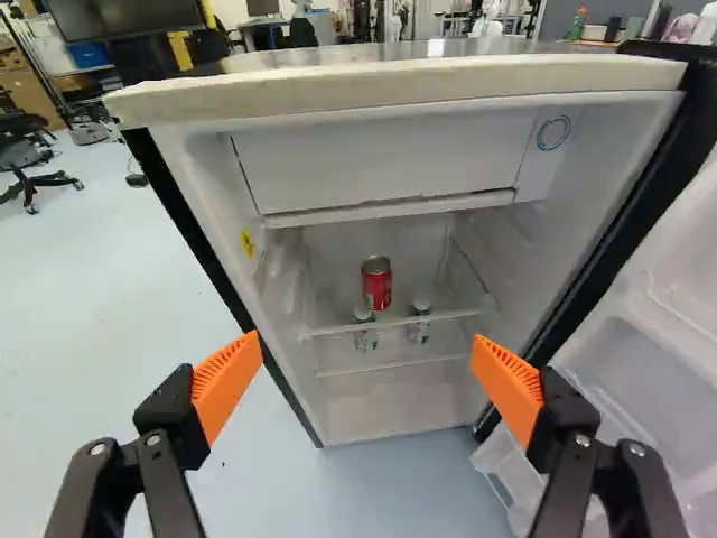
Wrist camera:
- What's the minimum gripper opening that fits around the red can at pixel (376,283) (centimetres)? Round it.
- 6 cm
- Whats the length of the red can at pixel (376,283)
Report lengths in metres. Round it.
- 0.11 m
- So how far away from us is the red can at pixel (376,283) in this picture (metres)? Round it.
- 0.50 m
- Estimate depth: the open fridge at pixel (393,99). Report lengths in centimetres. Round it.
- 20 cm
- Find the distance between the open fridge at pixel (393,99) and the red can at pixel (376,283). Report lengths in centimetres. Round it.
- 33 cm
